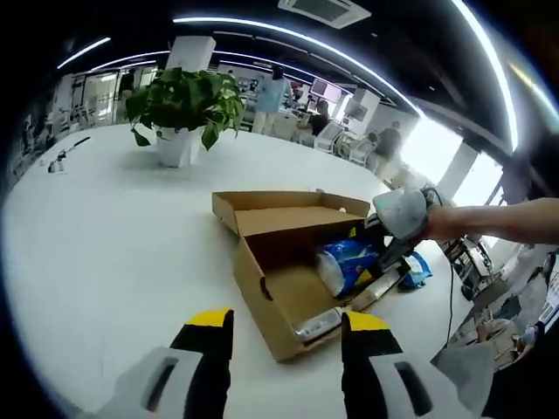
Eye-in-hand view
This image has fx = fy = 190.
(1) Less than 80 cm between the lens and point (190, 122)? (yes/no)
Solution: Yes
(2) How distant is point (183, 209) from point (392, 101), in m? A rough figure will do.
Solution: Close to 5.86 m.
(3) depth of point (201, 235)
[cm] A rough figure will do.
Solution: Its depth is about 31 cm.
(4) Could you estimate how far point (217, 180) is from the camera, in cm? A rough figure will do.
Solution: Roughly 46 cm from the viewpoint.
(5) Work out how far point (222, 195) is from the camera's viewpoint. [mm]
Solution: Somewhere near 333 mm.
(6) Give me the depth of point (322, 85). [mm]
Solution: The camera is 2428 mm from point (322, 85).
